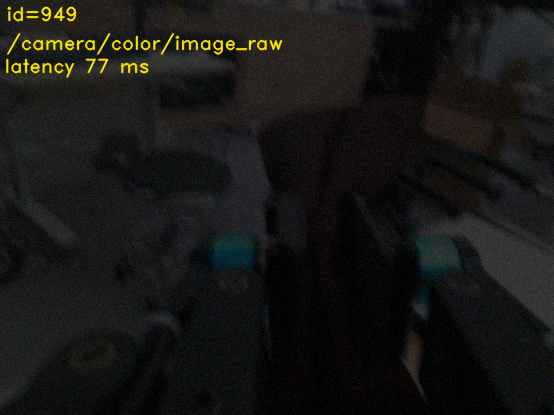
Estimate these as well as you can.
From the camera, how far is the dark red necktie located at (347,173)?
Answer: About 0.10 metres from the camera.
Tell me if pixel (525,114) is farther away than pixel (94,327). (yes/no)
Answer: yes
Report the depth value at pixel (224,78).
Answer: That's 2.62 metres.
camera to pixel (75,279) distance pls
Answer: The camera is 1.27 metres from pixel (75,279).
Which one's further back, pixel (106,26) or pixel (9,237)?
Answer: Farther: pixel (106,26)
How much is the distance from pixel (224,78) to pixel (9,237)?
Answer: Roughly 1.70 metres.
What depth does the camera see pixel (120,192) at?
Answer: Close to 1.78 metres.
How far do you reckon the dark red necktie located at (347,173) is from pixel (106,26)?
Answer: About 2.30 metres apart.
